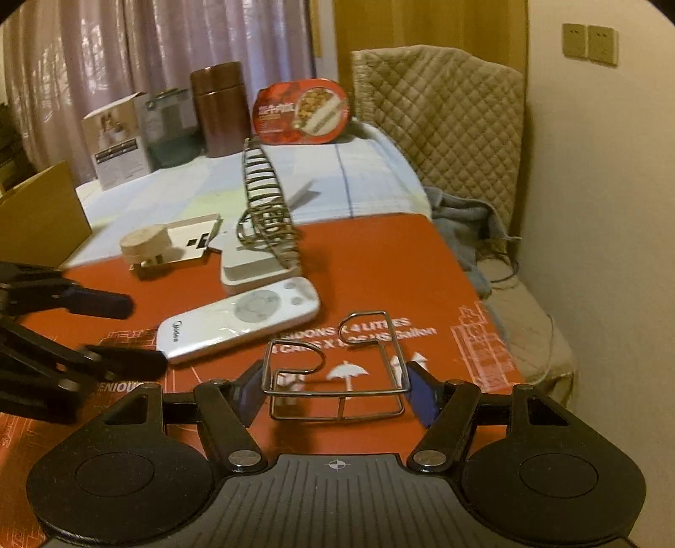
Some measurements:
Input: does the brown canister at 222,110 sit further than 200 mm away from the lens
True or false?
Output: True.
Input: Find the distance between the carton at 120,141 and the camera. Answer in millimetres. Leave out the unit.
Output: 489
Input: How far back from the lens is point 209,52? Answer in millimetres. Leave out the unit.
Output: 1044
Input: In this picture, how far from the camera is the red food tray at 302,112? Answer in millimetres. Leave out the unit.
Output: 523
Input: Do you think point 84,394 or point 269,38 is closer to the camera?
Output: point 84,394
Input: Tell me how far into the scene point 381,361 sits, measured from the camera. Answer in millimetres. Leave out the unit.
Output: 184
